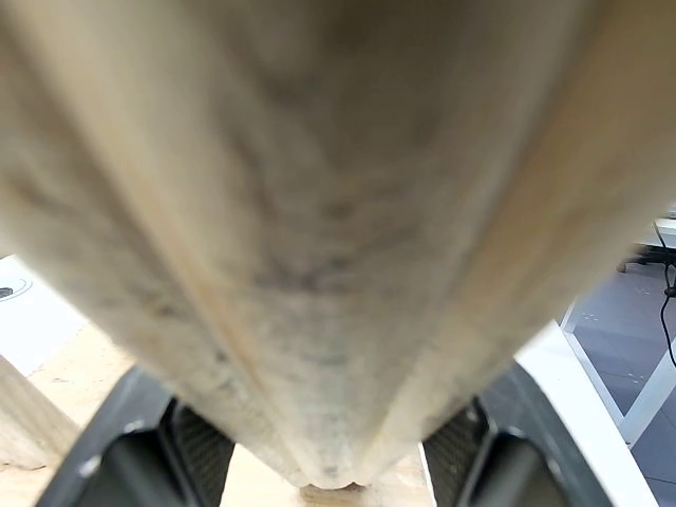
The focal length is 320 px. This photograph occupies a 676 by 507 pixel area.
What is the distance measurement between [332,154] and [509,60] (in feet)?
0.062

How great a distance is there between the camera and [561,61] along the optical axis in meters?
0.030

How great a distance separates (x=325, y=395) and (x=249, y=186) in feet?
0.133

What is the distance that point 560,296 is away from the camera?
44 mm

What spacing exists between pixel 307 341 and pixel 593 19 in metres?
0.049

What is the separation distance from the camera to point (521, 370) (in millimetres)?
60

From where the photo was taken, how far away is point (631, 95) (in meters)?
0.031

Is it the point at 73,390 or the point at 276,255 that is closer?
the point at 276,255

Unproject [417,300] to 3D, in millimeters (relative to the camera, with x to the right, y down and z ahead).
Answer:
(11, 4, 45)

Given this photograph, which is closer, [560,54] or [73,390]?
[560,54]

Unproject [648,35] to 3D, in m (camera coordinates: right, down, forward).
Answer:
(0.029, -0.022, 0.029)

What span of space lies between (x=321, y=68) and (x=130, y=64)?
0.061 feet

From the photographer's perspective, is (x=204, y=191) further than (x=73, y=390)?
No

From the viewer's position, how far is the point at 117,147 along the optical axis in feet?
0.113

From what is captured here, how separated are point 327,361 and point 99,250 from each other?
3.5 cm

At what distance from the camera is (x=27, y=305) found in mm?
286

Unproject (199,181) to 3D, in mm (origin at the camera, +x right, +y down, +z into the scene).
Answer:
(-16, -10, 36)

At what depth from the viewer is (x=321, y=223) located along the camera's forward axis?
1.48 inches

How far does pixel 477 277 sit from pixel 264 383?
0.132 ft

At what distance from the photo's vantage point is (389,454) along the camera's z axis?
0.240 ft

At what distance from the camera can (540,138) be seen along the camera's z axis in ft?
0.111
